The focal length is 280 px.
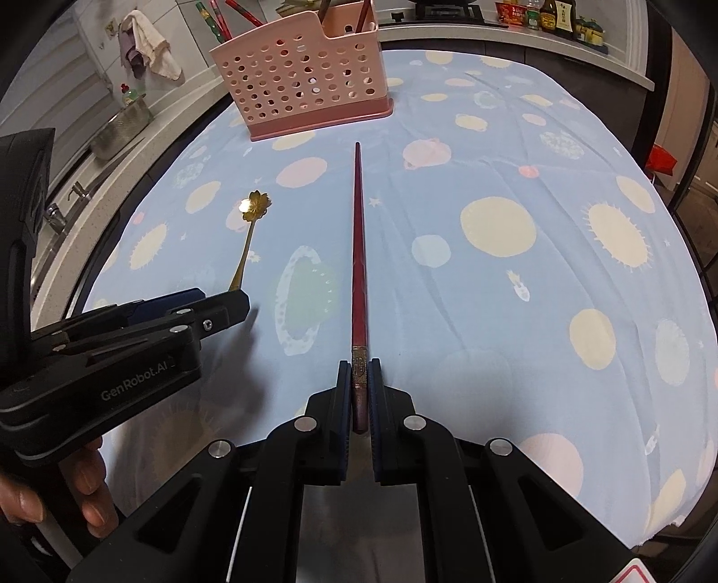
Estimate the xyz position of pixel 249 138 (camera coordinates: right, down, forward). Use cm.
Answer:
(-15.1, -21.9, 30.7)

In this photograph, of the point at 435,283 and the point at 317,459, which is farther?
the point at 435,283

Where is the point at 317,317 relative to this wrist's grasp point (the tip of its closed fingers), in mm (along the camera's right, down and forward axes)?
(-25, -27, 23)

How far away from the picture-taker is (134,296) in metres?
0.207

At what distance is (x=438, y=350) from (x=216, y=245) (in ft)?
0.617

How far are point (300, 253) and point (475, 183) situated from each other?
136 mm

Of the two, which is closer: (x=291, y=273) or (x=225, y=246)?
(x=291, y=273)

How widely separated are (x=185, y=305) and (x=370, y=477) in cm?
11.6

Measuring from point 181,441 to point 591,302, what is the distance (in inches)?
10.21

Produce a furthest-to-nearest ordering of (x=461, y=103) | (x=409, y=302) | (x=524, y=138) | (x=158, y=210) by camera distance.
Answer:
(x=158, y=210), (x=461, y=103), (x=524, y=138), (x=409, y=302)

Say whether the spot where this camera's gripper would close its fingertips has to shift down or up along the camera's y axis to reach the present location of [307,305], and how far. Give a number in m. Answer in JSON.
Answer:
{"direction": "up", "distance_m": 0.034}

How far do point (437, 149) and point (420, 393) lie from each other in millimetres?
198

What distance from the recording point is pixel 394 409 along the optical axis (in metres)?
0.086

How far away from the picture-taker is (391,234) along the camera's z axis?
0.170 meters

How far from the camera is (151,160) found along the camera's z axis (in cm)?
35.1

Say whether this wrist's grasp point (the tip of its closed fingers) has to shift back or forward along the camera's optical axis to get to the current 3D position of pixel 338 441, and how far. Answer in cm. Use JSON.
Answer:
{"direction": "back", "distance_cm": 5.7}

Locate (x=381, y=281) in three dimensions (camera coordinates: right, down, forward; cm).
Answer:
(1.2, -1.1, 15.5)

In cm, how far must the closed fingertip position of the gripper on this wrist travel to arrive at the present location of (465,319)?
5.9

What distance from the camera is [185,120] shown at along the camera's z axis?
1.323 feet

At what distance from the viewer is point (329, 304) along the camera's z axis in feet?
0.508

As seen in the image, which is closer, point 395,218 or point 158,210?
point 395,218

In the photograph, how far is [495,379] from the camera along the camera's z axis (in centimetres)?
11.7

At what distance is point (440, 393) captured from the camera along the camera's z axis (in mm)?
120

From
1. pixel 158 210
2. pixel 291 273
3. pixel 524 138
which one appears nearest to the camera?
pixel 291 273

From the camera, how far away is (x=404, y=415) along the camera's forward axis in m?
0.082

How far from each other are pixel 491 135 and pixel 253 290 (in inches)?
9.77

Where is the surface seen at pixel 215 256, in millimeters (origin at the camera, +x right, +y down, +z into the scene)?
(-116, -36, 199)
